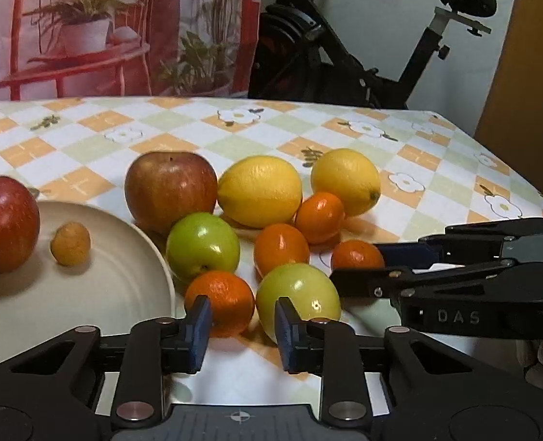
Looking at this photo, would you say the spot at (x=106, y=279) is nearer to the camera than the mandarin at (x=220, y=302)?
Nope.

How far does the spot at (x=192, y=115) lie from the point of view of this shot? Answer in a sentence.
The camera is 17.7 inches from the spot at (x=192, y=115).

Tell me how far into the scene the cream plate at (x=21, y=328) sits, measured from the camera. Tell me briefly.
Approximately 6.7 inches.

Quick check: how far is the cream plate at (x=21, y=328) from the mandarin at (x=220, y=302)? Tell me briefly.
approx 4.9 inches

Checking: how far is the spot at (x=491, y=337) from my camera right now? Tell me briefly.
Around 5.3 inches.

camera to the spot at (x=68, y=190) distance pls
Tell me briefly.
Maybe 11.3 inches.

Estimate how far from the lens the spot at (x=25, y=291) is. Tell me briefly.
Somewhere near 7.5 inches.

Estimate, in the real 3D scene, the distance from the spot at (x=251, y=229) to the spot at (x=72, y=30). Tell me briefly.
Estimated: 31.0 inches.

